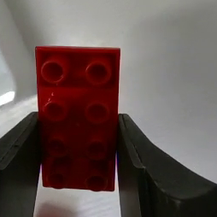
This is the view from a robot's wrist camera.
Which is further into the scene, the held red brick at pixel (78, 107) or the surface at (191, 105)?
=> The surface at (191, 105).
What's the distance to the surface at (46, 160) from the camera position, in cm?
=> 14.0 cm.
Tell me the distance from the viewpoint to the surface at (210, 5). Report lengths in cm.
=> 21.7 cm.
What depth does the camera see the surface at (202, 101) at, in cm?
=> 23.3 cm.
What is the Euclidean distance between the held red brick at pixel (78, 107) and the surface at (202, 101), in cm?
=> 12.6 cm.
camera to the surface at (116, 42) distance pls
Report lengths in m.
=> 0.232 m.
